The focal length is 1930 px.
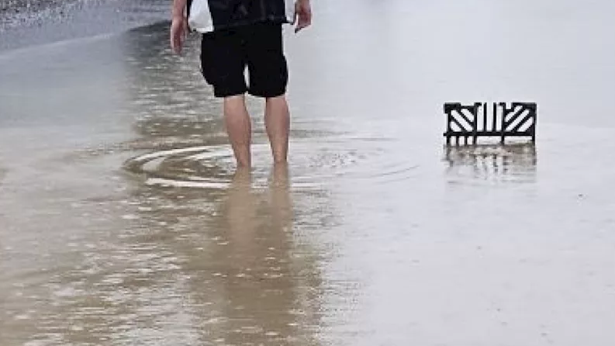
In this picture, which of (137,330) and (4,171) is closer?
(137,330)

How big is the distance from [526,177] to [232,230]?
1.62 meters

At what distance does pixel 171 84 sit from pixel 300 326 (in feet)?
20.1

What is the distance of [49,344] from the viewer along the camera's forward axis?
19.7 feet

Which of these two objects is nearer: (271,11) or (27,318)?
(27,318)

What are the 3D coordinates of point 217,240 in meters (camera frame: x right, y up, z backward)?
(-0.35, -0.26, -7.49)

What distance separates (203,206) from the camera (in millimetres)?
8136

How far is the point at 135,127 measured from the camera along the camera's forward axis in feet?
33.9

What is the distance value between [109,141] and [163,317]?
370 cm

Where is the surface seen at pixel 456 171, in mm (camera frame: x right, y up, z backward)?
(681, 9, -8816)

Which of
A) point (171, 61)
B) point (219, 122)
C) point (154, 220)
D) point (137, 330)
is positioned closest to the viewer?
point (137, 330)

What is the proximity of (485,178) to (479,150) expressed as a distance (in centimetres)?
72

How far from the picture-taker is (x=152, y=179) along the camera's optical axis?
28.8ft

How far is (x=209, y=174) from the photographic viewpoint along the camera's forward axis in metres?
8.90

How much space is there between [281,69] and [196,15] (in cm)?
48

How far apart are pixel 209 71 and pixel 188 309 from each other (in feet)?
9.44

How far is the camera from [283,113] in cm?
904

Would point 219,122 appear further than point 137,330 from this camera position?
Yes

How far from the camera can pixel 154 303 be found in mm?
6461

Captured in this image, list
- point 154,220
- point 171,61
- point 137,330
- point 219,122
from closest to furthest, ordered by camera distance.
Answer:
point 137,330 → point 154,220 → point 219,122 → point 171,61

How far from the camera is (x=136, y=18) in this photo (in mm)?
16442

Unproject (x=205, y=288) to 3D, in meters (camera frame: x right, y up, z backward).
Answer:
(-0.35, -0.40, -6.70)

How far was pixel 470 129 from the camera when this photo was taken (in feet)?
32.2
